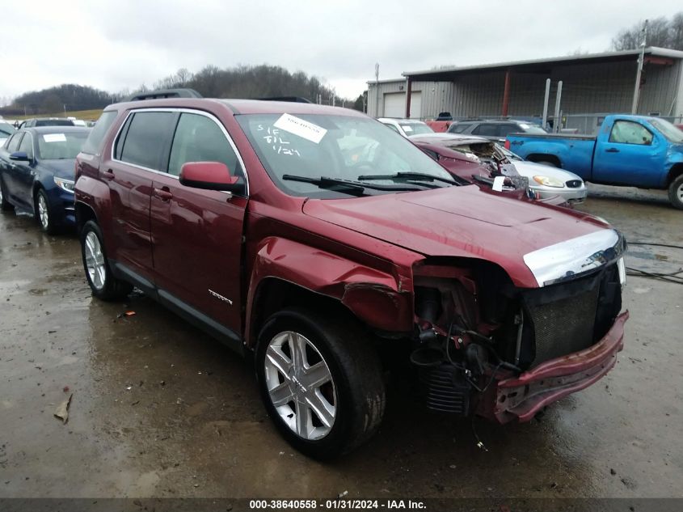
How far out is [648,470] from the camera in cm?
273

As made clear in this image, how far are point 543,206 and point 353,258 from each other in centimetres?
141

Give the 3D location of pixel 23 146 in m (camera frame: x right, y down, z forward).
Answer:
(-5.46, -1.88, 8.88)

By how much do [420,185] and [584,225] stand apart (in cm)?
102

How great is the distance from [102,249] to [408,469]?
351 cm

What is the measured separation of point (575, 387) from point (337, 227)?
1398 mm

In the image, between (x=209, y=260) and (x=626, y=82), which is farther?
(x=626, y=82)

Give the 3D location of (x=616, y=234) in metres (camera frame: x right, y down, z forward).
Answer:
(1.51, -0.12, 2.84)

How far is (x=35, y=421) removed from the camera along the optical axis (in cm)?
311

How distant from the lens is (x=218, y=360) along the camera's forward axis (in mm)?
3922

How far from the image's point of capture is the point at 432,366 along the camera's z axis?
235 centimetres

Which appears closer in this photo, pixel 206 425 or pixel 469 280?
pixel 469 280

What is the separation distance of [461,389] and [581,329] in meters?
0.87

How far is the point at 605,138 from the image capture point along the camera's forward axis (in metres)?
11.3

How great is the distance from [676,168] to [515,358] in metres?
10.3

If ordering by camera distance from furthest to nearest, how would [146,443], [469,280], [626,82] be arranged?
[626,82] > [146,443] > [469,280]

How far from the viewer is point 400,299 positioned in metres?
2.22

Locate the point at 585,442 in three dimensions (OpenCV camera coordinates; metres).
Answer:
(1.41, 1.08, 2.98)

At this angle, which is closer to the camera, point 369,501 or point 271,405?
point 369,501

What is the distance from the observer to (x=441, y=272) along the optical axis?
7.68ft

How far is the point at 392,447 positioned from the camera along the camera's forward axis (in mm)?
2891

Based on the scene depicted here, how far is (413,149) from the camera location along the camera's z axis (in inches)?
159

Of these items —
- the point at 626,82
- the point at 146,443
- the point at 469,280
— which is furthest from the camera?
the point at 626,82
